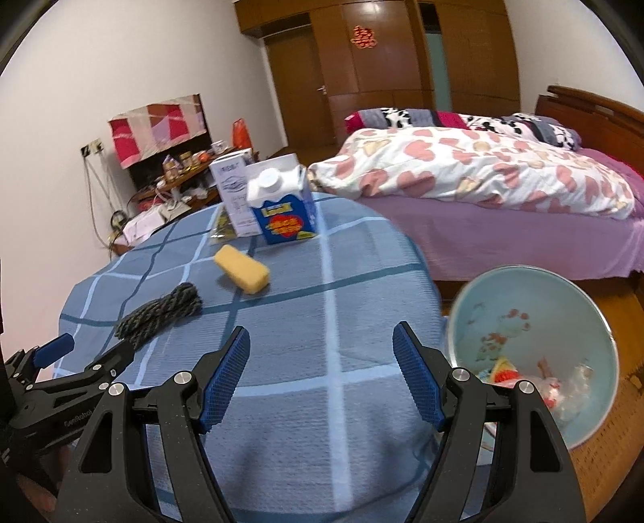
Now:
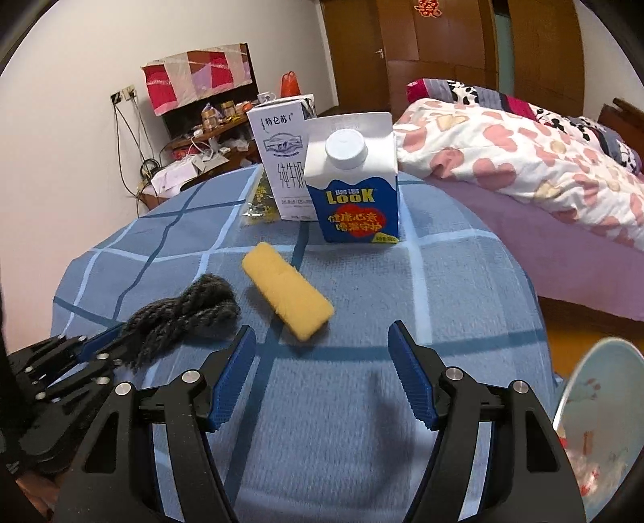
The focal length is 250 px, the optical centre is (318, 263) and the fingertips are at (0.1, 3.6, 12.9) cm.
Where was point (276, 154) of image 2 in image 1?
[230, 190]
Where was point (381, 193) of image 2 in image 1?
[295, 204]
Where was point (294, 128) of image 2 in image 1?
[240, 172]
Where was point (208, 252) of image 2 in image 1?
[189, 263]
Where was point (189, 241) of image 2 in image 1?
[173, 261]
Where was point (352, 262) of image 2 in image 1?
[284, 252]
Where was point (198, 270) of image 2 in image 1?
[182, 276]
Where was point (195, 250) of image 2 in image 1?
[178, 264]
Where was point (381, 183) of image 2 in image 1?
[293, 197]
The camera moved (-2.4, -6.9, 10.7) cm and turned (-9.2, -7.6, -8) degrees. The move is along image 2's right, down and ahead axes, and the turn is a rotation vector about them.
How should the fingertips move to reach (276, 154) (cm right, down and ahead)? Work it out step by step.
Match in image 1: (230, 190)
Lens distortion: too large to triangulate
Depth ~ 21.4 cm
Right of the camera ~ -3.9 cm
Down from the camera ~ -10.2 cm
Offset = (right, down, depth) - fingertips = (-3.9, -10.2, 21.4) - (0.1, 3.6, 12.9) = (-4.0, -13.8, 8.5) cm
Between the fingers? no
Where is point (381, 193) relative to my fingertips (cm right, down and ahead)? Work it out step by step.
Match in image 1: (295, 204)
Lens distortion: too large to triangulate
Depth ~ 18.2 cm
Right of the camera ~ 4.8 cm
Down from the camera ~ -5.4 cm
Offset = (right, down, depth) - fingertips = (4.8, -5.4, 18.2) - (0.1, 3.6, 12.9) = (4.7, -9.0, 5.3) cm
Between the fingers? no
